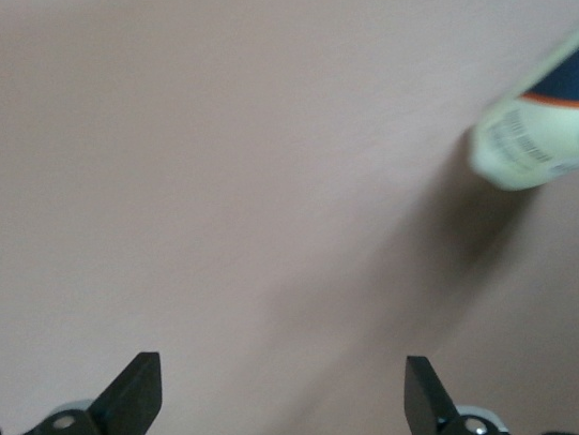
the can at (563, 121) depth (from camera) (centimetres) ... 23.1
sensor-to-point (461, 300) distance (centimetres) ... 30.8
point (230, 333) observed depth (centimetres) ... 30.3
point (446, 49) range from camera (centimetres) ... 34.3
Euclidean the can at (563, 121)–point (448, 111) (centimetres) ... 11.1
